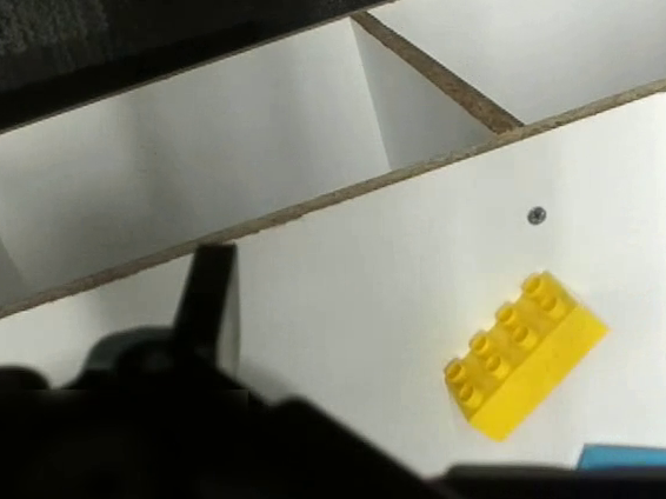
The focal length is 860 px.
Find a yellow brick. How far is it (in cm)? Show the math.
Position in the image: (524, 353)
Opposite edges: (464, 415), (573, 299)
Size in pixels = sqrt((573 - 464)^2 + (415 - 299)^2) = 159 px
Real size ≈ 7.3 cm
Depth = focal length * real size / size in pixels = 860 * 7.3 / 159 = 39.5 cm
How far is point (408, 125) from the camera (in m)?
0.588
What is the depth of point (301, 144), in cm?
69.7
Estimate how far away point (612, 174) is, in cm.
39.3
